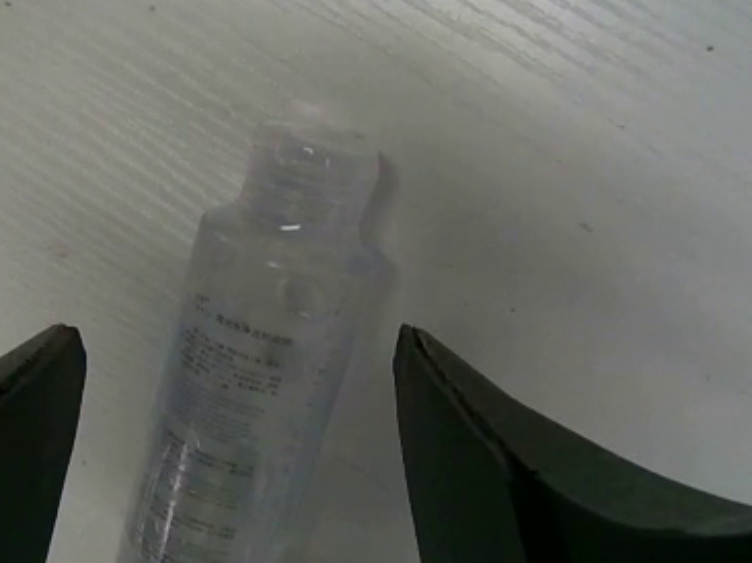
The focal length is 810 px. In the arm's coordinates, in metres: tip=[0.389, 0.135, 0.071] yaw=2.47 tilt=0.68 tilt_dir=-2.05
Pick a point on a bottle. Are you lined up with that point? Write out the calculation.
Bottle: at (282, 268)
Where the gripper would land if lowered vertically: (256, 313)
Offset right in the image ≈ 0.005 m
Offset up in the image ≈ 0.009 m
Image right, in the arm's axes = (cos(yaw), sin(yaw)) = (cos(2.47), sin(2.47)) = (-0.783, 0.622)
Image up, in the arm's axes = (-sin(yaw), cos(yaw)) = (-0.622, -0.783)
Move = offset right * image right + offset up * image up = 0.005 * (-0.783, 0.622) + 0.009 * (-0.622, -0.783) = (-0.010, -0.004) m
Goal = tip + move = (0.389, 0.135) + (-0.010, -0.004) = (0.379, 0.131) m
Length of the move = sqrt((-0.010)^2 + (-0.004)^2) = 0.011 m
Lined up (within 0.02 m)? 0.011 < 0.02, so yes
